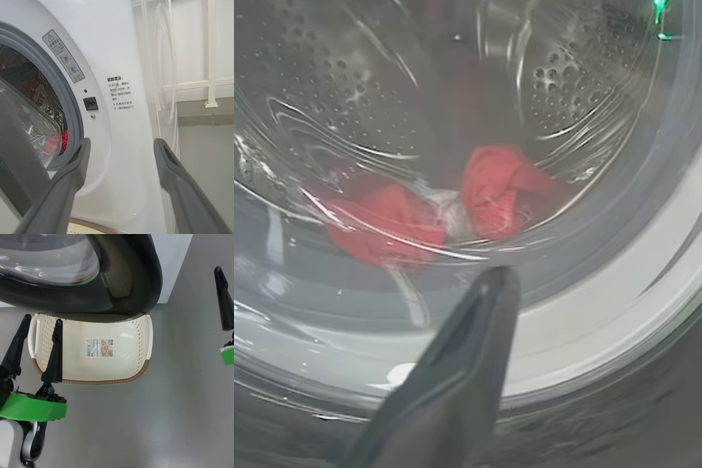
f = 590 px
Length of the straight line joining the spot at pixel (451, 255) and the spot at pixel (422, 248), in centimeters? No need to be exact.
Around 2 centimetres.

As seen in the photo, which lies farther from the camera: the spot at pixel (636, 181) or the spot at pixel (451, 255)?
The spot at pixel (451, 255).

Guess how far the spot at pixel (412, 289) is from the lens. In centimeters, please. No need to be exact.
Around 37 centimetres.

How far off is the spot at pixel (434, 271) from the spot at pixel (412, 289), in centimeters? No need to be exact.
Around 2 centimetres.

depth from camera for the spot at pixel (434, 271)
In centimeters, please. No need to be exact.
Around 38 centimetres.

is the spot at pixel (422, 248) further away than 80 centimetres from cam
No.

